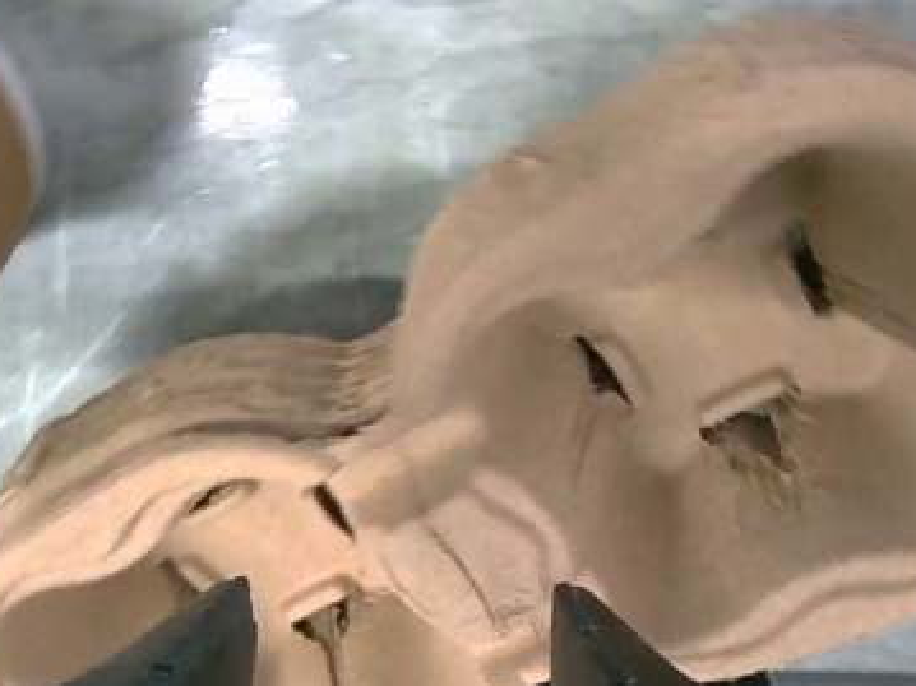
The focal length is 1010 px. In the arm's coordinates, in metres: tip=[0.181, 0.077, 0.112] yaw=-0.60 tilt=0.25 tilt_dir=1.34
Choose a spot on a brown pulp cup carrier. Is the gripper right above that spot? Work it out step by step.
Brown pulp cup carrier: at (746, 414)
Going straight down, the gripper lands at: (420, 482)
Error right in the image: about 0.064 m
Error up in the image: about -0.010 m (as if seen from straight overhead; perspective puts the point's pixel above the landing spot)
Image right, in the arm's axes = (cos(yaw), sin(yaw)) = (cos(-0.60), sin(-0.60)) = (0.825, -0.565)
Image up, in the arm's axes = (-sin(yaw), cos(yaw)) = (0.565, 0.825)
Move = error right * image right + error up * image up = 0.064 * (0.825, -0.565) + (-0.010) * (0.565, 0.825) = (0.047, -0.044) m
Goal = tip + move = (0.181, 0.077) + (0.047, -0.044) = (0.228, 0.033) m
Distance to move = sqrt(0.047^2 + (-0.044)^2) = 0.064 m
Lined up (within 0.02 m)? 0.064 >= 0.02, so no
